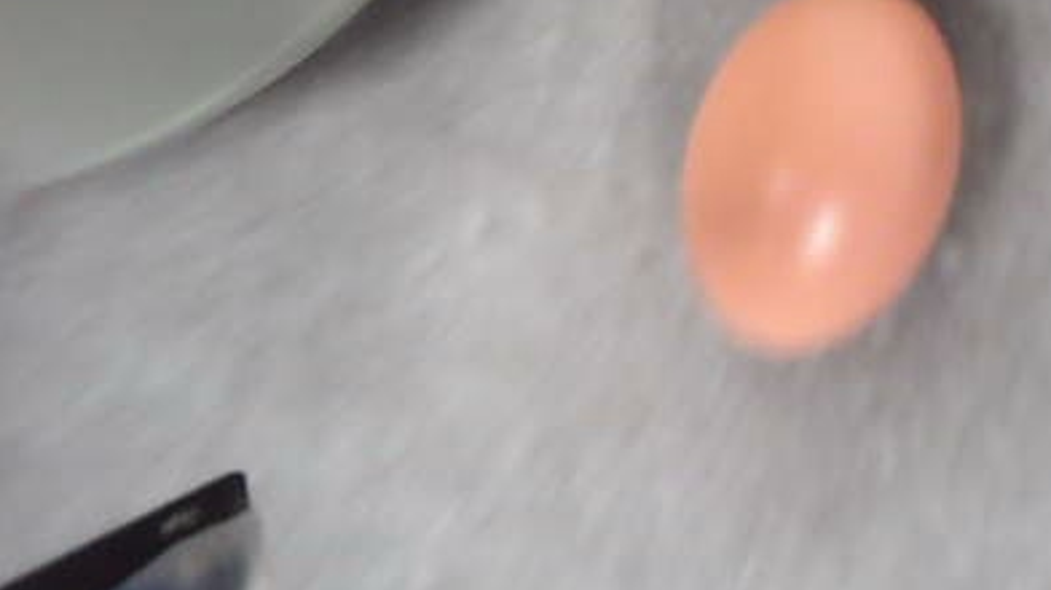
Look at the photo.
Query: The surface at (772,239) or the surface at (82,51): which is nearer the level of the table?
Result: the surface at (772,239)
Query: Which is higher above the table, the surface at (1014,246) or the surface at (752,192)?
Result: the surface at (752,192)
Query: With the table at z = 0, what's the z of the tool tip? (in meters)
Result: 0.087 m
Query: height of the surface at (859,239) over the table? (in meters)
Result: 0.031 m
